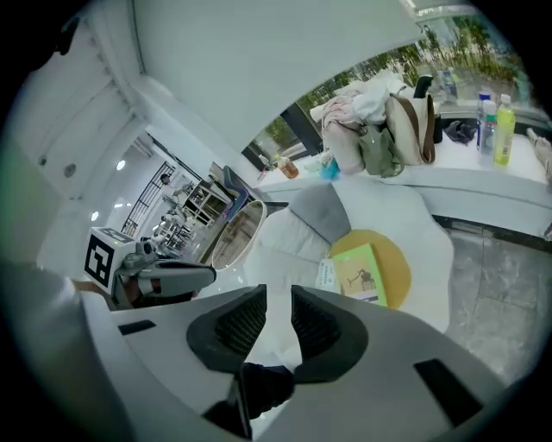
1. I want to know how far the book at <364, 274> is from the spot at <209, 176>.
290.9 centimetres.
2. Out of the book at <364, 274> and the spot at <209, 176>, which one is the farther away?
The spot at <209, 176>.
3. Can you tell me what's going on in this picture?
A gripper with dark ridged fingers reaches toward a white table holding a green-edged book on a round tan mat, with bags, clothes and bottles on a window ledge behind it.
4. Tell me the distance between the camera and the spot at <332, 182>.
64.1 centimetres.
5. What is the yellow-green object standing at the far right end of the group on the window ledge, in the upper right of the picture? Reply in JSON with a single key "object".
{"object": "bottle"}
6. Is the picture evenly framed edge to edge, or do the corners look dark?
The corners are dark, as though seen through a round wide-angle lens.
